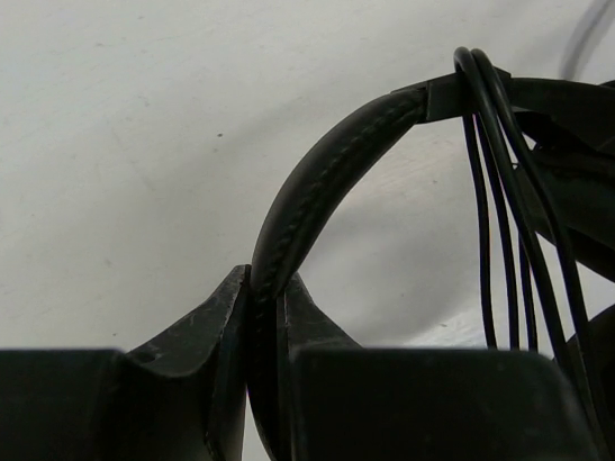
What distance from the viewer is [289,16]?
1.059 ft

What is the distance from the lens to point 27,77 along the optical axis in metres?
0.321

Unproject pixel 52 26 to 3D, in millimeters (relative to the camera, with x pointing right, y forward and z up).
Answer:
(-195, 323, 156)

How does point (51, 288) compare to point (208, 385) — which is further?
point (51, 288)

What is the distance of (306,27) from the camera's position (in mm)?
322

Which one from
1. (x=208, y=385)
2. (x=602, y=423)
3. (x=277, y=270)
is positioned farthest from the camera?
(x=602, y=423)

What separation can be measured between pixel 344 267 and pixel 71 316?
0.201 metres

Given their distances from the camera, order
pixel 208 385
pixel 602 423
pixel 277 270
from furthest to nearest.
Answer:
1. pixel 602 423
2. pixel 277 270
3. pixel 208 385

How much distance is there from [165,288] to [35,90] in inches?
7.14

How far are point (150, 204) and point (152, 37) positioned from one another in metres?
0.125

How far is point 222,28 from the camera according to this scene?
32.2 centimetres

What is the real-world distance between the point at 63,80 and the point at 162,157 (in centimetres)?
9.9

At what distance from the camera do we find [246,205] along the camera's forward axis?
0.315 meters

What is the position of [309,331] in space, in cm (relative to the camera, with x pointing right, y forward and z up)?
(0.0, 9.1, -2.1)

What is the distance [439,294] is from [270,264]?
0.737 feet

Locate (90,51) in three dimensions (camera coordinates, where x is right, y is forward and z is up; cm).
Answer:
(-16.4, 32.2, 13.6)

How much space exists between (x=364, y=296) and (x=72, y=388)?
0.286 metres

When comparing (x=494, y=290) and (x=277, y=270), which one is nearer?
(x=277, y=270)

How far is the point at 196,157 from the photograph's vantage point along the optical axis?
317 millimetres

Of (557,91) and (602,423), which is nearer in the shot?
(557,91)

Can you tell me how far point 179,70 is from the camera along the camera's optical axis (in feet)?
1.053

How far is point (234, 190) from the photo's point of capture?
1.036ft

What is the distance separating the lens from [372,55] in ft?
1.053
